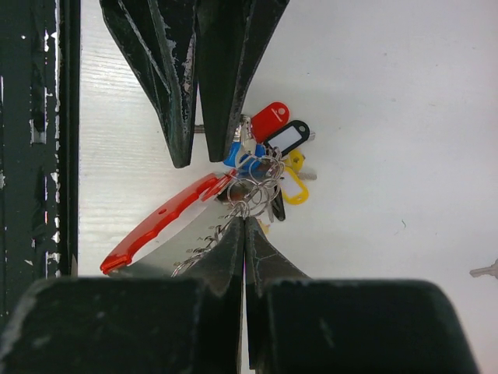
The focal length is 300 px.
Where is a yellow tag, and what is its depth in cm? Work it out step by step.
Location: (294, 191)
Edges: (282, 194), (299, 181)
Size in the image = √((299 − 282)² + (194 − 181)²) = 21 px
True size ≈ 2.0 cm
Distance = focal length × true size / size in the image = 300 × 2.0 / 21 = 28.6 cm
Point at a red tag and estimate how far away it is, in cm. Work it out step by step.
Location: (272, 118)
Edges: (252, 133), (286, 107)
Size in the image = √((286 − 252)² + (133 − 107)²) = 43 px
True size ≈ 3.9 cm
Distance = focal length × true size / size in the image = 300 × 3.9 / 43 = 27.2 cm
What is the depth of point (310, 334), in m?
0.030
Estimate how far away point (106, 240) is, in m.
0.254
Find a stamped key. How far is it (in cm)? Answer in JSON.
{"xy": [492, 270], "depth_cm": 33.3}
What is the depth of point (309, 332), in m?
0.030
